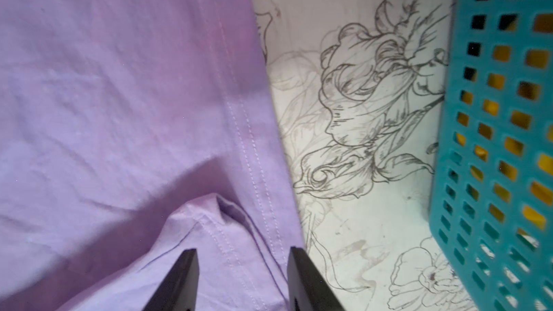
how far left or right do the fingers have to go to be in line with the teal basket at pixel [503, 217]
Right 0.115m
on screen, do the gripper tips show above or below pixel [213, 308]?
Above
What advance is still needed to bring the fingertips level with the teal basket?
Around 0.014m
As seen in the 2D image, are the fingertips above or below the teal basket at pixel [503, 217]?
Below
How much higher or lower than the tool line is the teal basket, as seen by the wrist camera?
Up 0.010m
